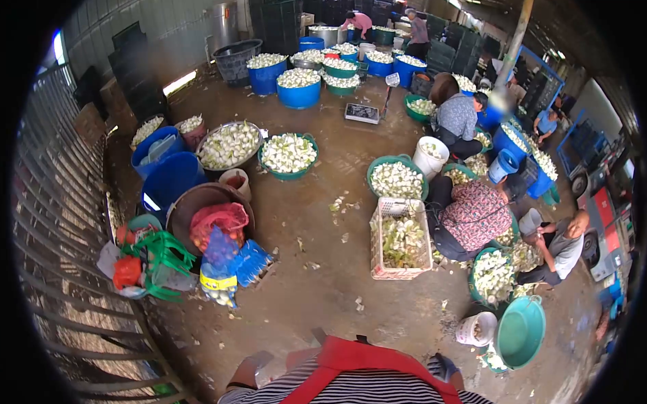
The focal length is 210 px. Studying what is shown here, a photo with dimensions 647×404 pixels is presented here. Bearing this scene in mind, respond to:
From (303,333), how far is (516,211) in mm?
2337

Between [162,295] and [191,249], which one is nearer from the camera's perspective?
[162,295]

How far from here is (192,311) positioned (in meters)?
1.18

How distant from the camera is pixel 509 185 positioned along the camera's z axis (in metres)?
0.82

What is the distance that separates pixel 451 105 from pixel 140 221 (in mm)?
2690

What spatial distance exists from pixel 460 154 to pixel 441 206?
105.3 centimetres

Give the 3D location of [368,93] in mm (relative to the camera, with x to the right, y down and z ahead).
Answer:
(693, -1688, 2905)

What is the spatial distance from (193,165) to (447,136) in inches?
85.37

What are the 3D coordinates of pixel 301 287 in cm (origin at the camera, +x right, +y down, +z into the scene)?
(-14.6, 56.3, 130.0)

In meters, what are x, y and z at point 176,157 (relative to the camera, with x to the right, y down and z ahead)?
(-1.110, -0.340, 1.272)

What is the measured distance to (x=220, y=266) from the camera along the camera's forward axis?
47.78 inches

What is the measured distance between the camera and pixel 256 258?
3.890 ft

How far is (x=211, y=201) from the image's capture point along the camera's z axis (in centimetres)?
129.2

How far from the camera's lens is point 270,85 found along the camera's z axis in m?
2.39

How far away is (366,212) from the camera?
163.4 cm

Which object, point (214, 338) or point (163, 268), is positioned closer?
point (163, 268)

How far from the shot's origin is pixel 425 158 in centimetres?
157.3

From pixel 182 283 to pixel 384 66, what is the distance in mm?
3807

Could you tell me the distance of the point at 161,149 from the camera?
147.7 centimetres

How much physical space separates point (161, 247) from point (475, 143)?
267.6cm
